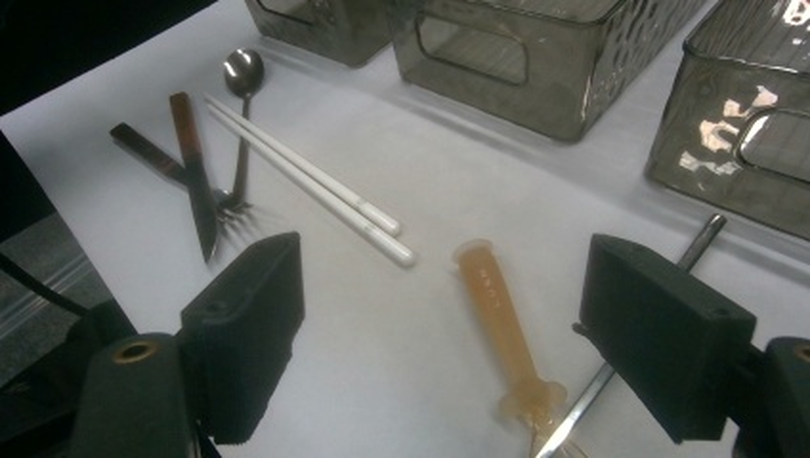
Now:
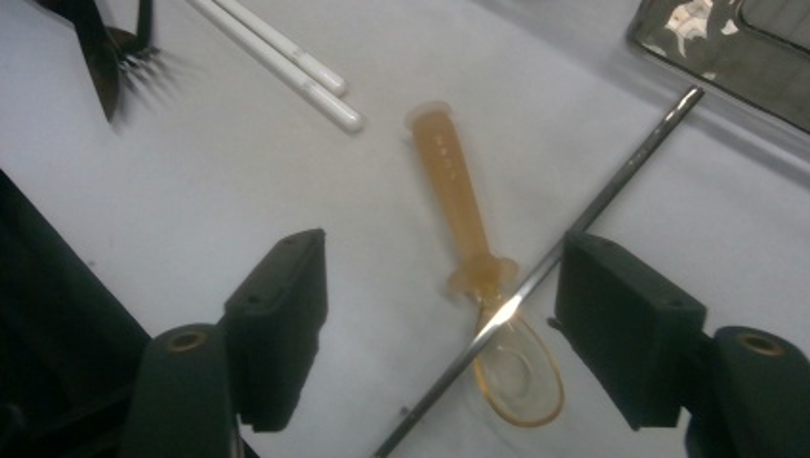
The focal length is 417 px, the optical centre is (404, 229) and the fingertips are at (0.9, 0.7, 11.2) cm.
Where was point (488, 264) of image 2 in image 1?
[536, 387]
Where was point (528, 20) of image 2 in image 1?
[554, 165]
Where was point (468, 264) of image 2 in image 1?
[518, 387]
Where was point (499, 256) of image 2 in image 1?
[547, 380]
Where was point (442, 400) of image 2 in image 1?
out of view
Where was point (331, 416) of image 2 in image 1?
out of view
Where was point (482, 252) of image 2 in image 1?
[530, 376]
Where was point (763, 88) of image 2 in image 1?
[783, 214]
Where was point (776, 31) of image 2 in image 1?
[779, 168]
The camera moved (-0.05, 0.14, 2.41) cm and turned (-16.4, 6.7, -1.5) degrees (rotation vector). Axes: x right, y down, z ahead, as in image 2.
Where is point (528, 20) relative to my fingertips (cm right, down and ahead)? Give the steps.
In image 1: (554, 165)
Lens distortion: small, but the point shifts too little to triangulate reliably
Depth ≈ 21.0 cm
Right of the camera = (x − centre x) × depth ÷ focal length = (528 − 404) × 21.0 ÷ 417 = 6.2 cm
Down from the camera = (y − centre y) × depth ÷ focal length = (20 − 229) × 21.0 ÷ 417 = -10.5 cm
From the fingertips = (right, down, depth) − fingertips = (6.2, -10.5, 21.0) − (0.9, 0.7, 11.2) = (5.3, -11.2, 9.8) cm
If I closed now, would that point be between the fingertips? no
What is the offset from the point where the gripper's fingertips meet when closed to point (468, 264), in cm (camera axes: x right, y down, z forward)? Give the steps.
In image 1: (518, 387)
Lens distortion: small
Without the rotation = (518, 387) rotated by (16.4, -6.7, 1.5) degrees = (459, 261)
Parallax in x = 459 − 468 = -9 px, too small to triangulate
Depth ≈ 16.0 cm
Right of the camera = (x − centre x) × depth ÷ focal length = (468 − 404) × 16.0 ÷ 417 = 2.5 cm
Down from the camera = (y − centre y) × depth ÷ focal length = (264 − 229) × 16.0 ÷ 417 = 1.3 cm
From the fingertips = (right, down, depth) − fingertips = (2.5, 1.3, 16.0) − (0.9, 0.7, 11.2) = (1.6, 0.6, 4.8) cm
If I closed now, would that point be between the fingertips? no
